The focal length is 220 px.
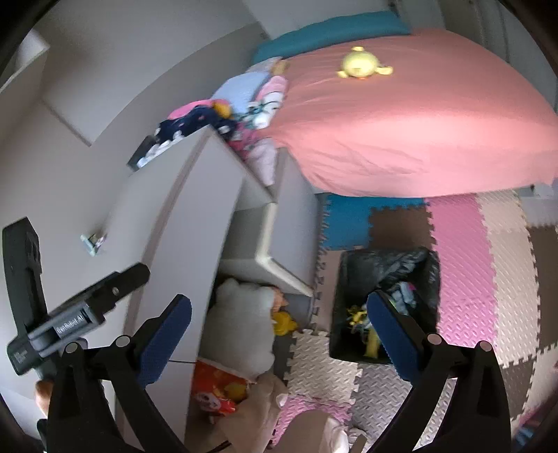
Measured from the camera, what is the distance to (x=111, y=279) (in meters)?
0.12

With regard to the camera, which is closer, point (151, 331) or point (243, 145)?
point (151, 331)

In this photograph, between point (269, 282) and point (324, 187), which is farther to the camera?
point (324, 187)

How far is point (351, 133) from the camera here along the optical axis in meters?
0.66

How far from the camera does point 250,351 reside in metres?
0.71

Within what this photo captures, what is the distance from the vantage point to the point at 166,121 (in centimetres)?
68.5

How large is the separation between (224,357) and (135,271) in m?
0.68

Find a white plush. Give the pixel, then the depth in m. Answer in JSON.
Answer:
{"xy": [241, 328], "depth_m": 0.732}

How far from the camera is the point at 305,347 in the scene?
77.2cm

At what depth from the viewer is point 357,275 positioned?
0.66 meters

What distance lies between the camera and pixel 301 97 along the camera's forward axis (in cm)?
83.1

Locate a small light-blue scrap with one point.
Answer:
(92,240)

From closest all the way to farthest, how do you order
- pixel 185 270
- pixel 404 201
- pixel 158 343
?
pixel 158 343 < pixel 185 270 < pixel 404 201

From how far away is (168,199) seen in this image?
13.29 inches

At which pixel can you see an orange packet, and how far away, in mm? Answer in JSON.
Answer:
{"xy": [216, 387], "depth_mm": 539}

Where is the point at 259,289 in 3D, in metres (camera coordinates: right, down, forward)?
(-0.075, 0.205, 0.801)

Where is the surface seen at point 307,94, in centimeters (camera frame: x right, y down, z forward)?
(13.4, -65.1, 82.3)

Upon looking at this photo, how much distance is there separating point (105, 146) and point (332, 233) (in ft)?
3.50

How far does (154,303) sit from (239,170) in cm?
37.0

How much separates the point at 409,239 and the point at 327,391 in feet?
2.30
